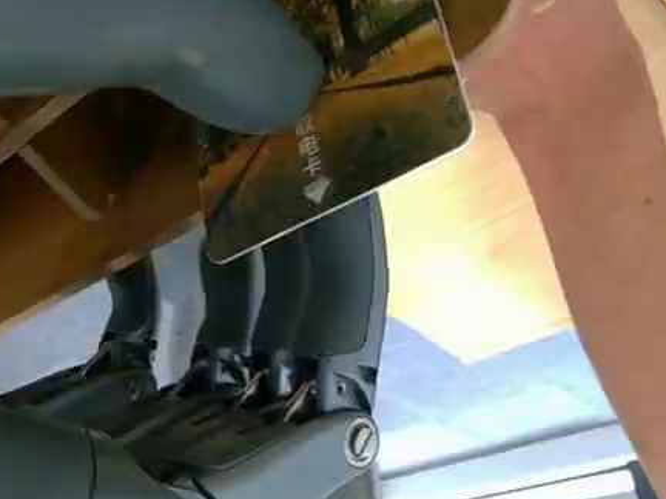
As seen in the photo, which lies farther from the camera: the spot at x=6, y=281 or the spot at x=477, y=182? The spot at x=477, y=182
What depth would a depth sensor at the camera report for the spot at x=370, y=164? Approximately 10.3cm
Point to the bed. No bed visible
